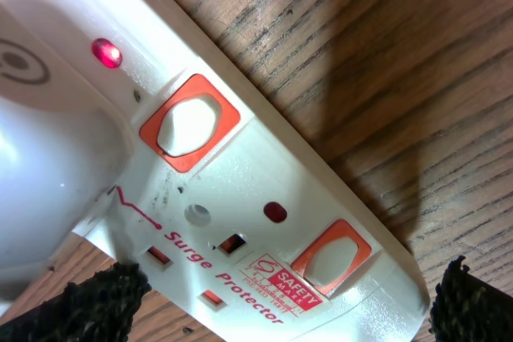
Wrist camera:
Where does the small red light near (105, 50) sit laterally compared with the fingertips in centimeters? Round it. Spell it out.
Left by four centimetres.
Estimate how far from the lens the small red light near (105, 50) is. In centimeters, please. Round it. Spell it out.
Seven centimetres.
End effector frame, image vertical: up or down toward the small red light near (105, 50)?
Up.
